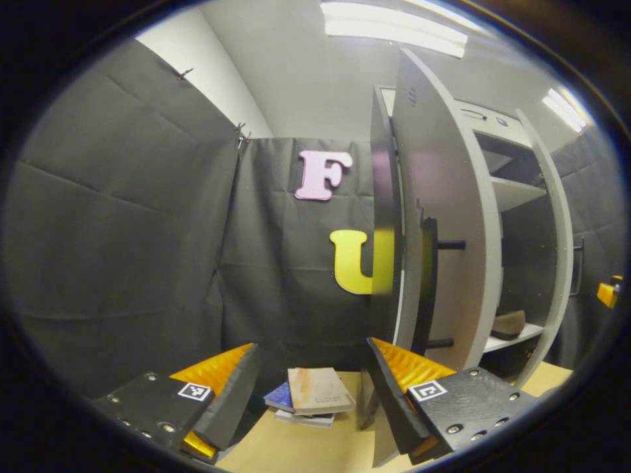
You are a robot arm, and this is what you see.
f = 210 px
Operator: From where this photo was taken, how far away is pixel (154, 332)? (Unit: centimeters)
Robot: 52.5 centimeters
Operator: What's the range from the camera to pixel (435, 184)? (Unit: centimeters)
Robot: 24.0 centimeters
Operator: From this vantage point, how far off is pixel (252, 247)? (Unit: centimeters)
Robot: 99.8 centimeters
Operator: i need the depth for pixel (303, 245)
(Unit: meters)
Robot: 1.014 meters
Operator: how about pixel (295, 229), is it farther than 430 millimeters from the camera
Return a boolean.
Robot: True
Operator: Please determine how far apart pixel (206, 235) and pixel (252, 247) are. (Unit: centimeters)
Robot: 23.8 centimeters
